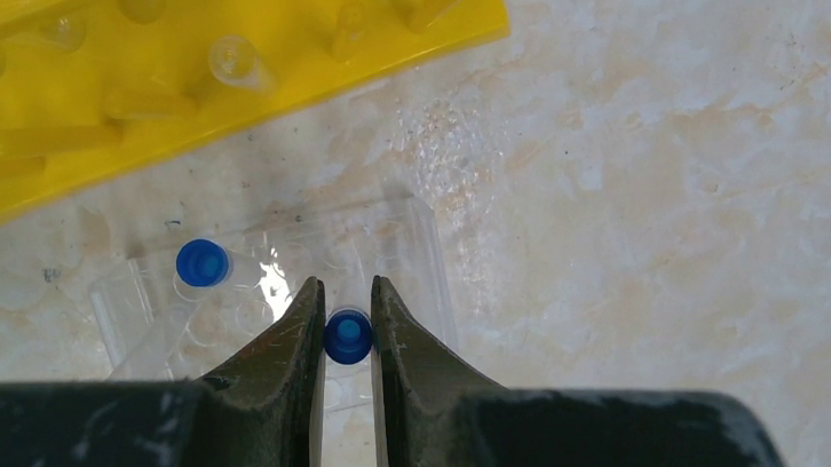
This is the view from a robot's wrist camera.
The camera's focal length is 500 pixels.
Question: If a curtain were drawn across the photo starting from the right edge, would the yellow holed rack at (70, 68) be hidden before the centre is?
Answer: no

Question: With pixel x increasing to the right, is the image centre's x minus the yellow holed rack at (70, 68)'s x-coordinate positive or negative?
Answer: positive

